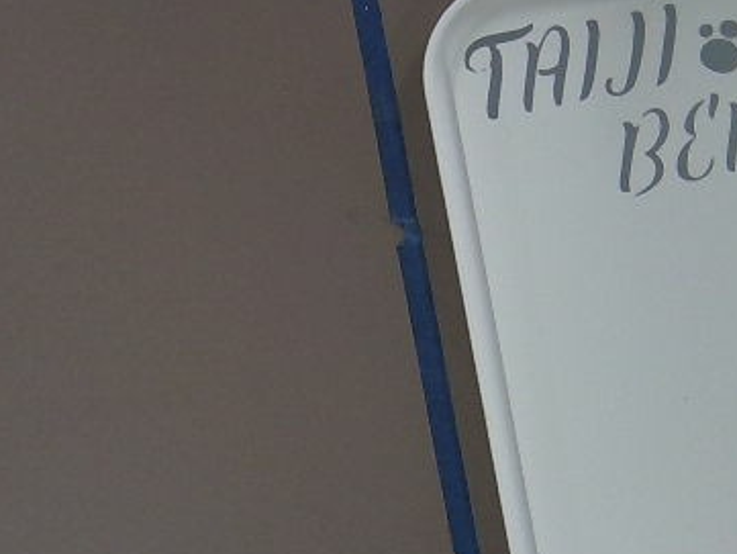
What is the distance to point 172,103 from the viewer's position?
14.09 inches

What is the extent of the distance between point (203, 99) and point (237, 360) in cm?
10.1

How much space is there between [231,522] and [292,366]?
2.59 inches

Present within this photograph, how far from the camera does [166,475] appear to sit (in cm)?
36.5

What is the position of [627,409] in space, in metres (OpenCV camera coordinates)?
(0.097, 0.050, 0.365)

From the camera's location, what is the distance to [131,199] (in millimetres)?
360

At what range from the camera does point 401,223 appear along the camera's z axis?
1.186 feet

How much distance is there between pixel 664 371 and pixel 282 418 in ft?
0.48

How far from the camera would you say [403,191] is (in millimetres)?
361

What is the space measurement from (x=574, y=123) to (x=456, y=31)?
0.06 meters

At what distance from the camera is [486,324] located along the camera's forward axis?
360mm

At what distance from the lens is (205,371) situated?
363 millimetres

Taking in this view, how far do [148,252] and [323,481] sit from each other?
11.1cm

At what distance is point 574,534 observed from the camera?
0.37m

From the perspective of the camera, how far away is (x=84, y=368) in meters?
0.36

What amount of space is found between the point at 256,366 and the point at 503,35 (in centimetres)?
15.5

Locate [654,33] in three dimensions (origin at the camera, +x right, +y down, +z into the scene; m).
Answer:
(0.104, -0.089, 0.357)

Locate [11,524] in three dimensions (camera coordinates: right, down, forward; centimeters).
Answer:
(-14.1, 9.8, 36.6)
